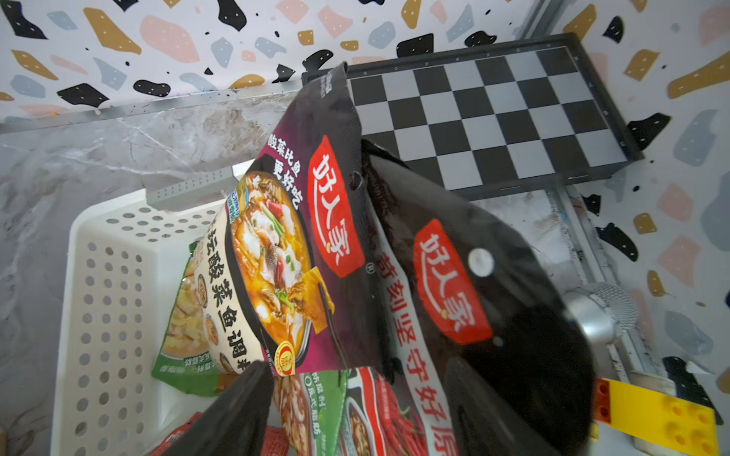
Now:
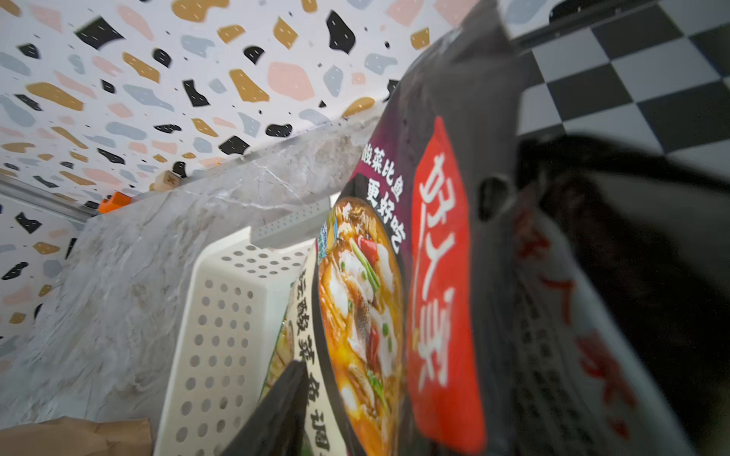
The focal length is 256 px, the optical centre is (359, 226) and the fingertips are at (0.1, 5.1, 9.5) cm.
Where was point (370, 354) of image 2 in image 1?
[277, 278]
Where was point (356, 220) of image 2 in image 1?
[265, 189]
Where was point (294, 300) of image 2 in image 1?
[203, 256]
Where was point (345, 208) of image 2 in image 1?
[255, 179]
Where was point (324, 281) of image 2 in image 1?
[238, 235]
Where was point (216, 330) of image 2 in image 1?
[106, 290]
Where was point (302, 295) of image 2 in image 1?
[213, 250]
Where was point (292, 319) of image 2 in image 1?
[202, 272]
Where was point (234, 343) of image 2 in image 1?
[127, 302]
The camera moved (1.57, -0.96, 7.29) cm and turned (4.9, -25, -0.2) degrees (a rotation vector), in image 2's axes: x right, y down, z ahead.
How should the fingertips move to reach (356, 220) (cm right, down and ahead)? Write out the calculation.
Same point in image 1: (265, 189)
Lens distortion: small, but non-square pixels can throw off triangulation
Depth by eye ~ 13.3 cm
Right of the camera = (x - centre x) * depth / focal length = (356 - 359) * 13.3 / 256 = -0.2 cm
Down from the camera = (y - centre y) * depth / focal length = (220 - 226) * 13.3 / 256 = -0.3 cm
From the fingertips = (right, down, depth) - fingertips = (-0.2, -0.3, 13.3) - (0.1, 5.1, 9.5) = (-0.3, -5.4, 3.8) cm
Between the fingers? no
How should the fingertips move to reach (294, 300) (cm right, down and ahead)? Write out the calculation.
Same point in image 1: (203, 256)
Lens distortion: small
Without the rotation = (203, 256) rotated by (-4.9, 25, 0.2) degrees = (329, 273)
Parallax in x = 329 - 294 = 35 px
Pixels from centre = 329 - 359 = -30 px
Depth = (focal length * move right - pixels from centre * move ahead) / parallax = (256 * 1.57 - (-30) * 7.29) / 35 = (401.92 - (-218.7)) / 35 = 620.62 / 35 = 17.7 cm
Right of the camera ~ -4.5 cm
Down from the camera ~ 4.7 cm
From the fingertips = (right, down, depth) - fingertips = (-4.5, 4.7, 17.7) - (0.1, 5.1, 9.5) = (-4.6, -0.4, 8.2) cm
Between the fingers? no
